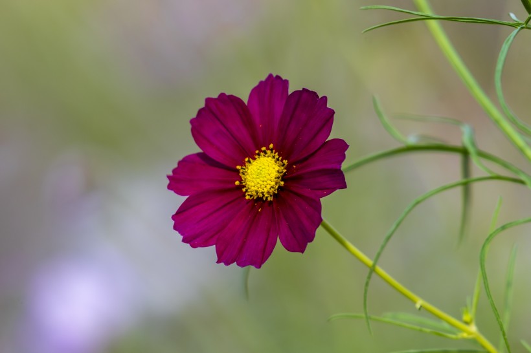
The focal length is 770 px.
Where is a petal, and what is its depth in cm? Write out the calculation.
Location: (225, 130)
Edges: (210, 98), (240, 163)
Size in the image = sqrt((240 - 210)^2 + (163 - 98)^2) = 72 px
Real size: about 2.4 cm
Depth = focal length * real size / size in the image = 770 * 2.4 / 72 = 25.7 cm
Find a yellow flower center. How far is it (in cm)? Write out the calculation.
Location: (262, 174)
Edges: (248, 199), (272, 143)
Size in the image = sqrt((272 - 248)^2 + (199 - 143)^2) = 61 px
Real size: about 2.0 cm
Depth = focal length * real size / size in the image = 770 * 2.0 / 61 = 25.2 cm
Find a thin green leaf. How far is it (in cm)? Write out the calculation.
Location: (407, 213)
Edges: (363, 288), (494, 175)
Size in the image = sqrt((494 - 363)^2 + (288 - 175)^2) = 173 px
Real size: about 5.7 cm
Depth = focal length * real size / size in the image = 770 * 5.7 / 173 = 25.4 cm
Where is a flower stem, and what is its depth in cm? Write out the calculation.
Location: (408, 293)
Edges: (320, 225), (497, 352)
Size in the image = sqrt((497 - 320)^2 + (352 - 225)^2) = 218 px
Real size: about 7.0 cm
Depth = focal length * real size / size in the image = 770 * 7.0 / 218 = 24.7 cm
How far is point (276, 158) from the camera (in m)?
0.25
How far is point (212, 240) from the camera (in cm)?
24.0
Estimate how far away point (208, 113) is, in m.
0.25
